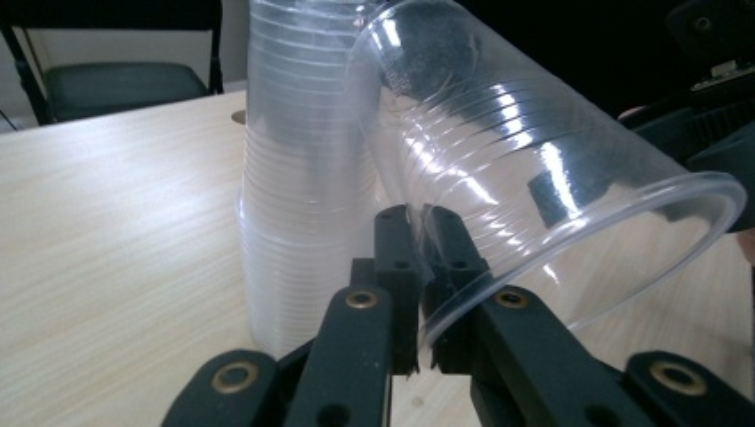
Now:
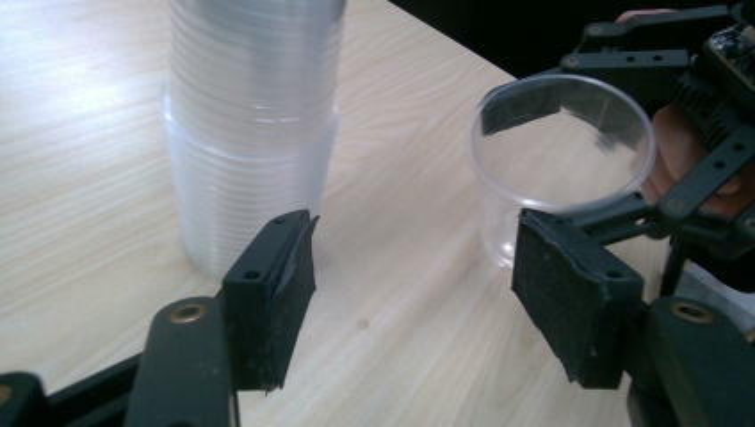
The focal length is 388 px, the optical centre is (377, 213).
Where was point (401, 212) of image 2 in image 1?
hidden
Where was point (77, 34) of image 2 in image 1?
[172, 160]
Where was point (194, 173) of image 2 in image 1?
[262, 261]
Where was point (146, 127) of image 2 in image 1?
[221, 228]
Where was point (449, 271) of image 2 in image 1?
hidden
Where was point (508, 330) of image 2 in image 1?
hidden
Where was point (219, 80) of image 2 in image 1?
[282, 184]
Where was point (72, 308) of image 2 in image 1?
[157, 388]
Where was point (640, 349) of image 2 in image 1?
on the gripper
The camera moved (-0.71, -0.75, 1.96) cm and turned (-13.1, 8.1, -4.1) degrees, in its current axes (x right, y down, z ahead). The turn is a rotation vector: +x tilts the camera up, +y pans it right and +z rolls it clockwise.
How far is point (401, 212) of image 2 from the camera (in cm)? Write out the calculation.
In image 1: hidden, so can't triangulate
Depth ≈ 27.3 cm
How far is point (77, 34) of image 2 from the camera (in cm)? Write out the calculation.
In image 1: (172, 160)
Lens distortion: small
Without the rotation = (172, 160) rotated by (13.1, -8.1, 4.1) degrees = (86, 35)
Parallax in x = 86 − 77 = 9 px, too small to triangulate
Depth ≈ 30.2 cm
